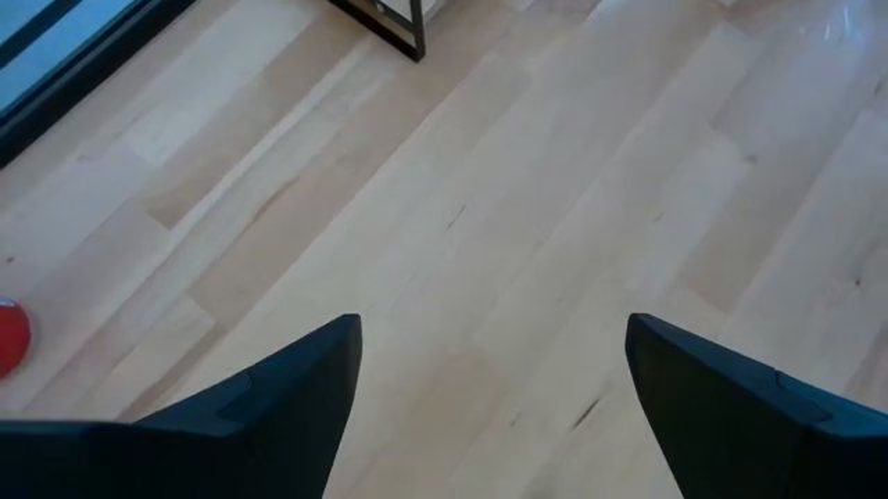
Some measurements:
**Next target the black frame rail near (414, 25): what gripper-frame move gets the fingertips there?**
Left: 0.04 m, then up: 0.10 m, then forward: 0.29 m.

